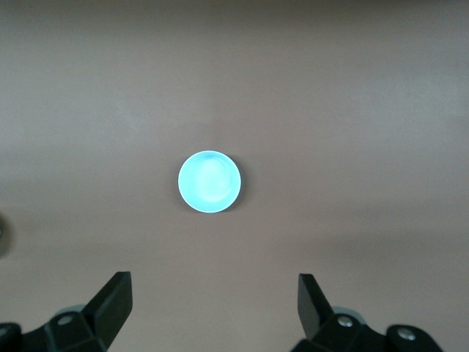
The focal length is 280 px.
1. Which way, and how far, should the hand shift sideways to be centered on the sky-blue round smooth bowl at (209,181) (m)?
0.041 metres to the left.
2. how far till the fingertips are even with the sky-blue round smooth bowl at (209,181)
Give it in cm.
About 42.0 centimetres.
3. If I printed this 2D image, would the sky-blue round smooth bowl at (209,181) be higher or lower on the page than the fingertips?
Higher.
